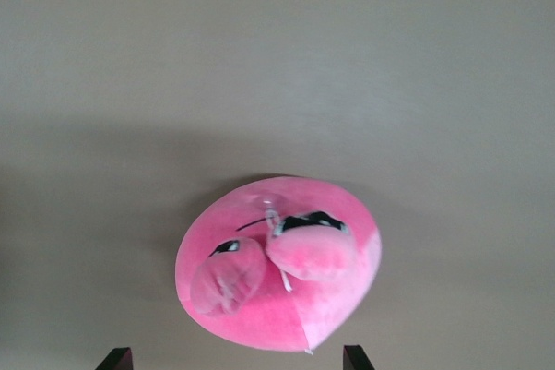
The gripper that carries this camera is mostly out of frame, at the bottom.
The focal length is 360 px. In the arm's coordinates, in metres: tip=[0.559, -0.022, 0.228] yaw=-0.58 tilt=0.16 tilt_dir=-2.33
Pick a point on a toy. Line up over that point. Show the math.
Toy: pixel (278, 262)
Going straight down, the gripper lands at: (255, 222)
Gap right in the picture ≈ 0.021 m
Gap up in the picture ≈ 0.020 m (measured in the arm's xy plane; from this camera angle, the point appears below the landing spot)
Picture right, in the arm's axes = (cos(yaw), sin(yaw)) = (cos(-0.58), sin(-0.58)) = (0.836, -0.548)
Picture up, in the arm's axes = (-sin(yaw), cos(yaw)) = (0.548, 0.836)
Move = gap right × picture right + gap up × picture up = 0.021 × (0.836, -0.548) + 0.020 × (0.548, 0.836) = (0.029, 0.005) m
New position = tip + move = (0.559, -0.022) + (0.029, 0.005) = (0.588, -0.017) m
Distance to move = √(0.029² + 0.005²) = 0.029 m
Lined up to begin with (within 0.02 m)? 0.029 ≥ 0.02, so no
